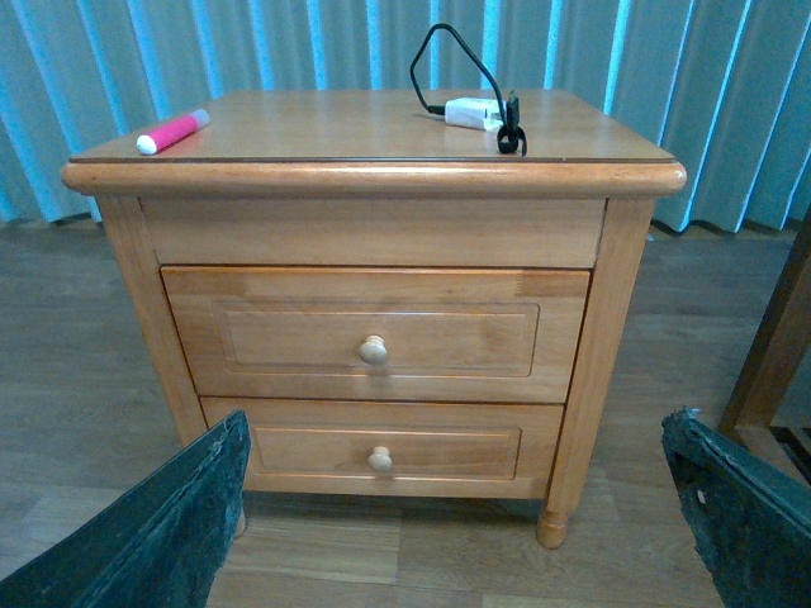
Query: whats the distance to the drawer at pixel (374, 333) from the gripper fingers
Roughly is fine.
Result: approximately 365 mm
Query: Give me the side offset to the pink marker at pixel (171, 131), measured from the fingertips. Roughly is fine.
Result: 211 mm to the left
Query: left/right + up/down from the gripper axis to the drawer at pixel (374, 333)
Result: 38 mm to the left / 181 mm down
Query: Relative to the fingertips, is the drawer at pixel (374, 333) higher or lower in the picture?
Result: higher
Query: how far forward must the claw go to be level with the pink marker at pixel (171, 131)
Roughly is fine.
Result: approximately 373 mm
